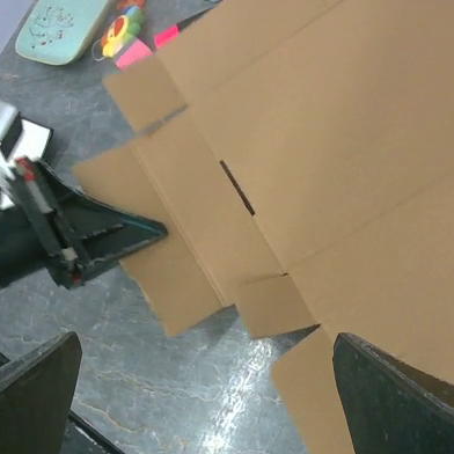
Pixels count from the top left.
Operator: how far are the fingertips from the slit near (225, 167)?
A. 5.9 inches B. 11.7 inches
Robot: B.
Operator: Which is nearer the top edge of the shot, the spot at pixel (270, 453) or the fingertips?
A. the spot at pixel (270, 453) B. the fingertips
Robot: B.
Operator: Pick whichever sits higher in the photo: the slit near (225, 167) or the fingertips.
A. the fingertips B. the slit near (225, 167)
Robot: B.
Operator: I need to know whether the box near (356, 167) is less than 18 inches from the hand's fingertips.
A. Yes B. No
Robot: A.
